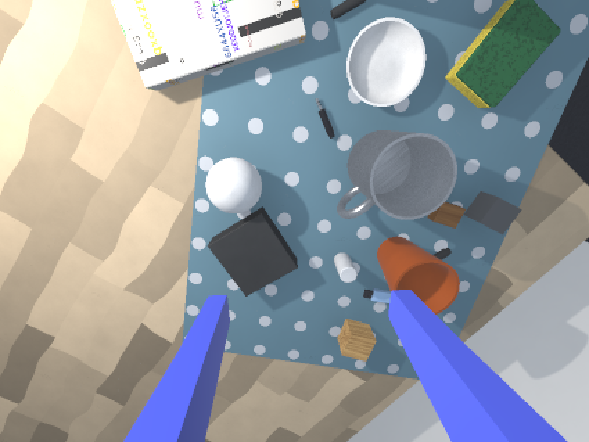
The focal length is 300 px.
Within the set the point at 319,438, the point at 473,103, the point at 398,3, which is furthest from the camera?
the point at 319,438

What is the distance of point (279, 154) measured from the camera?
391mm

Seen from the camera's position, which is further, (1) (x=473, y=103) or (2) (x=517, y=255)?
(2) (x=517, y=255)

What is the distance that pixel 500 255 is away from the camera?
44.9 cm

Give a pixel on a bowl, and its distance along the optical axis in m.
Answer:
[385,61], 0.361 m

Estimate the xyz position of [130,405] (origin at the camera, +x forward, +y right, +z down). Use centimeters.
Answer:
(51.1, -28.9, 32.5)

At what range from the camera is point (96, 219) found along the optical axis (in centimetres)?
40.7

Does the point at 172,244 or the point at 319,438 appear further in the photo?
the point at 319,438

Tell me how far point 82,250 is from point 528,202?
620 millimetres

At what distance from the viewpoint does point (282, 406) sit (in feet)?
1.718

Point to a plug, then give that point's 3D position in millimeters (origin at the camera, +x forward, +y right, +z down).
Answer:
(324, 121), at (373, 35, -119)

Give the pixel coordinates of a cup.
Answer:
(420, 279)

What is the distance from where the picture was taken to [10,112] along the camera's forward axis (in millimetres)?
362

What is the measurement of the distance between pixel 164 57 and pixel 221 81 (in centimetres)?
6.4

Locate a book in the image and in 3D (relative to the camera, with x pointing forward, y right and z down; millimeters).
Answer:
[203,18], at (315, -94, -205)

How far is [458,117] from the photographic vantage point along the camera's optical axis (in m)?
0.387

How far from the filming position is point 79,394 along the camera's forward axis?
19.64 inches

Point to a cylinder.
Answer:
[345, 268]

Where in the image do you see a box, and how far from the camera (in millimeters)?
[254, 252], 393 millimeters

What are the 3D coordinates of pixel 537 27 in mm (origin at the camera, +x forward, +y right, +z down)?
(335, 248, -199)

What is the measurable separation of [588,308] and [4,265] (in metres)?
0.970

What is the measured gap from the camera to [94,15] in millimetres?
337

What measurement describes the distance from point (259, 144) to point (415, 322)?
326 mm
